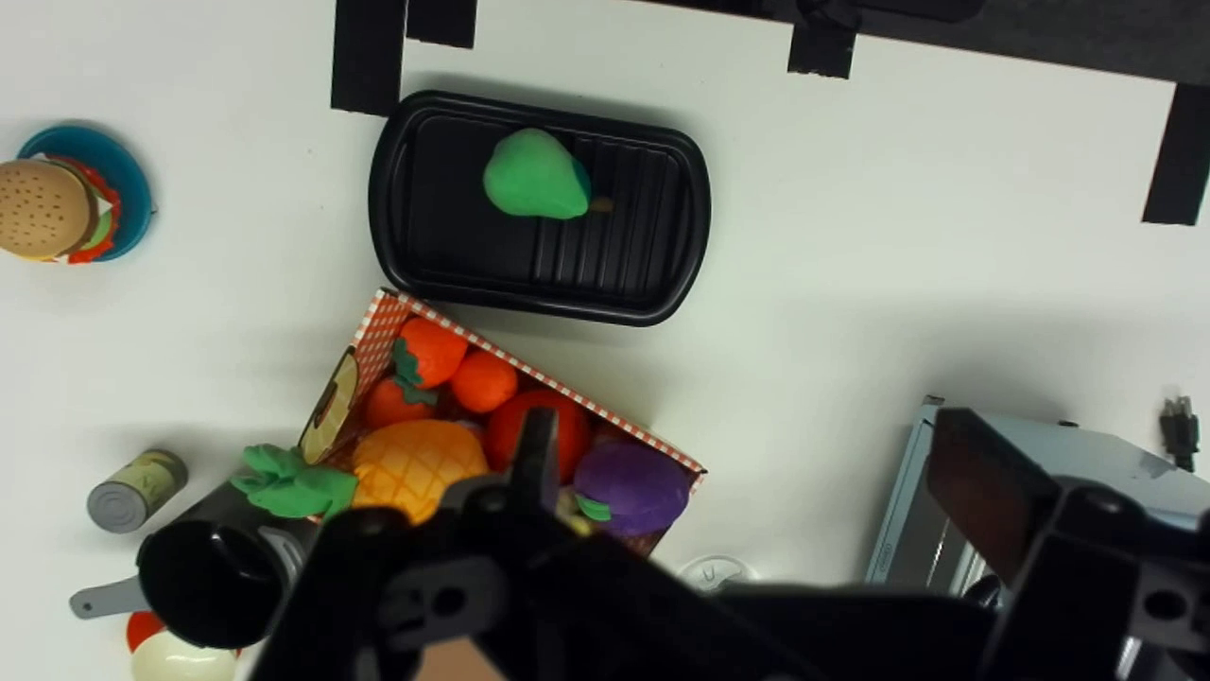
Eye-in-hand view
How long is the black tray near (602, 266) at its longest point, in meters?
0.257

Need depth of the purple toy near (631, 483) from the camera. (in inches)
19.3

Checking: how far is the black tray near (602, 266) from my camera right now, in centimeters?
55.7

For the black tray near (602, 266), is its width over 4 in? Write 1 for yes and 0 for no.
1

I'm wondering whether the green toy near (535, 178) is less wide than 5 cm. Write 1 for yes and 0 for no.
0

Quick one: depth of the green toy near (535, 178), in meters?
0.494

